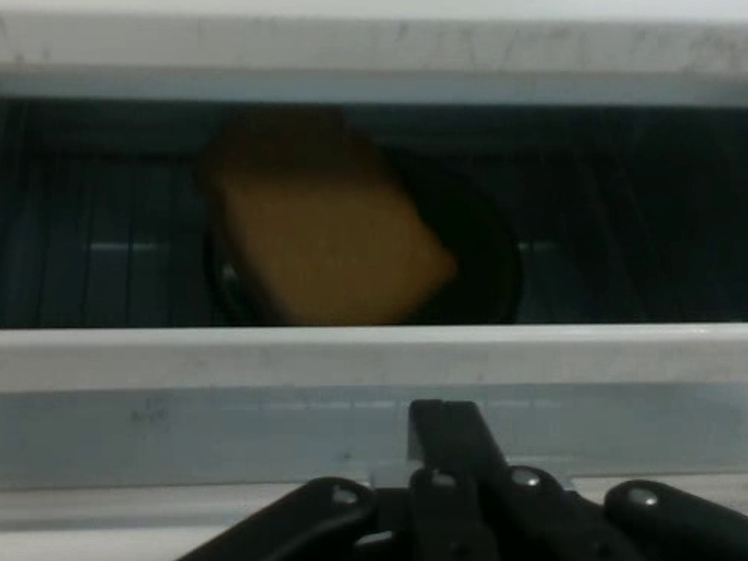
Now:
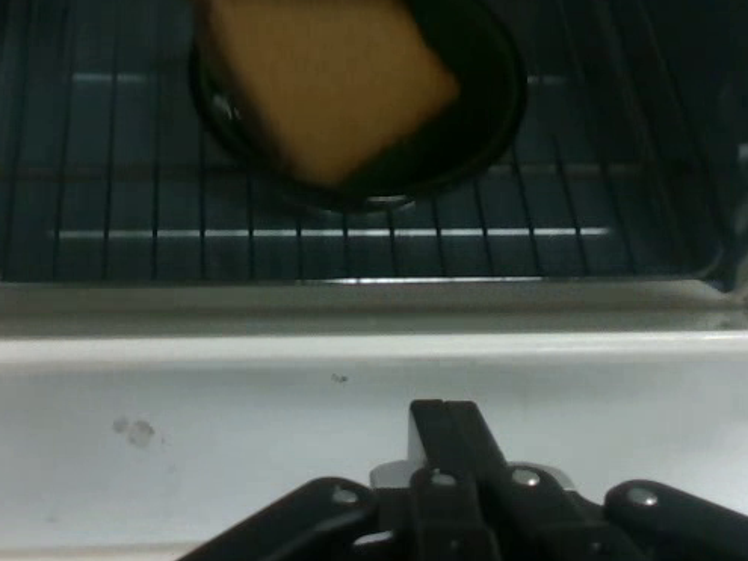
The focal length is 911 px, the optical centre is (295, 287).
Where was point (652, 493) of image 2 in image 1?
on the gripper
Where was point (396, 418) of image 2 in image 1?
out of view
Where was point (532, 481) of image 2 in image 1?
on the gripper
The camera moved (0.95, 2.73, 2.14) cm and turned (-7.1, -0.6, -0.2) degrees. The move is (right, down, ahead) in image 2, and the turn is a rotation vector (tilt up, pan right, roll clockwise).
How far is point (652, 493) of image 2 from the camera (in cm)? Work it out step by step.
Match in image 1: it moves with the camera, so can't triangulate
Depth by eye ~ 13.6 cm
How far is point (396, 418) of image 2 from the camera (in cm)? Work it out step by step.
Match in image 1: out of view, so can't triangulate
Depth by eye ~ 43.7 cm
